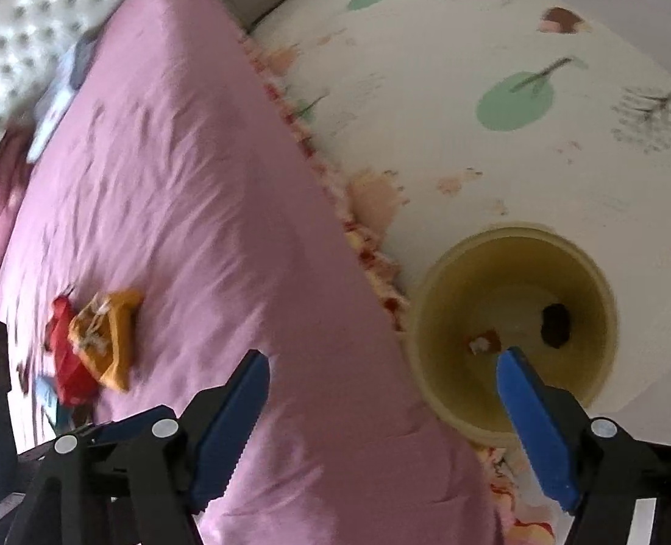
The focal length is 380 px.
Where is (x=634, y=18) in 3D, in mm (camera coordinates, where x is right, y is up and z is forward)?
(793, 700, 590)

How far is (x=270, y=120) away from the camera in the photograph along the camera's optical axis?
0.64m

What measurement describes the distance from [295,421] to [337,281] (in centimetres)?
19.5

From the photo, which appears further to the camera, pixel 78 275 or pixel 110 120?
pixel 110 120

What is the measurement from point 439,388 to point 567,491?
0.46 metres

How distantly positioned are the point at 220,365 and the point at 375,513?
17.9 cm

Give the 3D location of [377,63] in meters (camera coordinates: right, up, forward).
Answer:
(0.110, 0.615, 0.974)

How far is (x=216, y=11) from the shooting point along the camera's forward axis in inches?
38.99

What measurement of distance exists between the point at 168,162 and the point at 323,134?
63.9 centimetres

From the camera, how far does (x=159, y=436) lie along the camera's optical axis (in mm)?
75

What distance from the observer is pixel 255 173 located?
1.443 ft

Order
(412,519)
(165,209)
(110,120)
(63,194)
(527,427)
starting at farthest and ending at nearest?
1. (63,194)
2. (110,120)
3. (165,209)
4. (412,519)
5. (527,427)

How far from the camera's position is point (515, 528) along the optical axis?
331 millimetres

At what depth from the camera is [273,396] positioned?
0.926ft

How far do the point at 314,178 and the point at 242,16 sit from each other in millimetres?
1258

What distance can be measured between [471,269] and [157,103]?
22.63 inches

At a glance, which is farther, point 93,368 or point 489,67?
point 489,67

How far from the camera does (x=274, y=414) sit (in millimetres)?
275

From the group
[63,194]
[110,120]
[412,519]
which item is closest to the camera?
[412,519]

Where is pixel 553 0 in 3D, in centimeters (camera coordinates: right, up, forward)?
(60.2, 79.1, 72.5)

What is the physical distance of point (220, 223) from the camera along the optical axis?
37.4cm

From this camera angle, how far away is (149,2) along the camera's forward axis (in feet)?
2.87

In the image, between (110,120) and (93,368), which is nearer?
(93,368)
